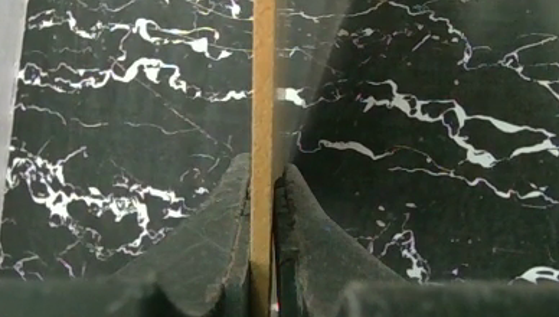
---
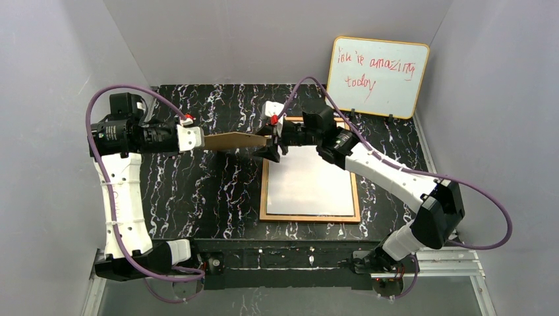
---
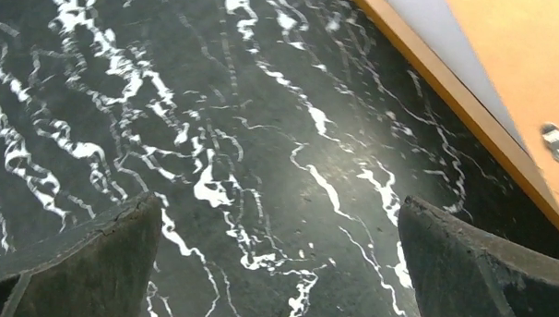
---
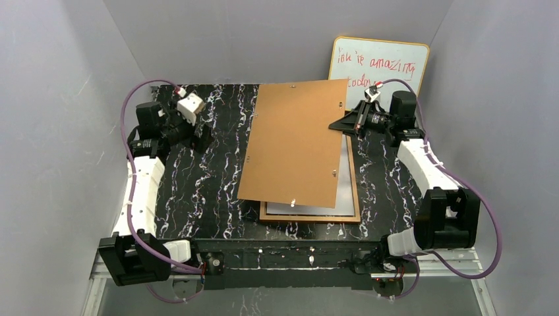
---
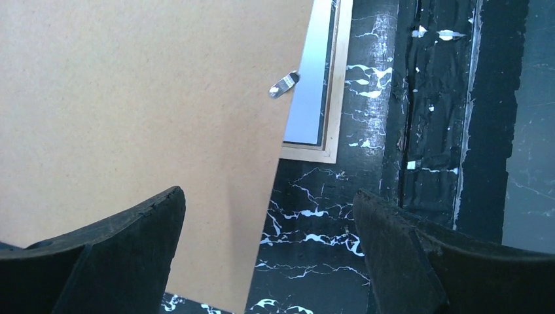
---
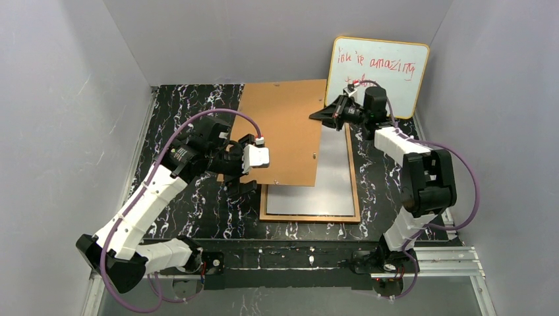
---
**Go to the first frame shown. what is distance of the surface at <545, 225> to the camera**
43.1 centimetres

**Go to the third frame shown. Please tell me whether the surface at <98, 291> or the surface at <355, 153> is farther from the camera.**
The surface at <355, 153>

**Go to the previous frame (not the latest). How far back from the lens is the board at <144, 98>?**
20.0 centimetres

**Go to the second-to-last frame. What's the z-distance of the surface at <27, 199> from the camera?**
24.4 centimetres

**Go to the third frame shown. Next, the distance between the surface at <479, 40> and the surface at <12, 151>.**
44.2 centimetres

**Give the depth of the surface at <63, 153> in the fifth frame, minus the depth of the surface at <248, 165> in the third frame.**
-15.9 centimetres

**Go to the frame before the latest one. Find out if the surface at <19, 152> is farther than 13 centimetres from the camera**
Yes

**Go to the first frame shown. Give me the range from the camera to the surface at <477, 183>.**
45.3 centimetres

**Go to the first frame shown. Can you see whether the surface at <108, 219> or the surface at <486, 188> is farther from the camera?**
The surface at <108, 219>

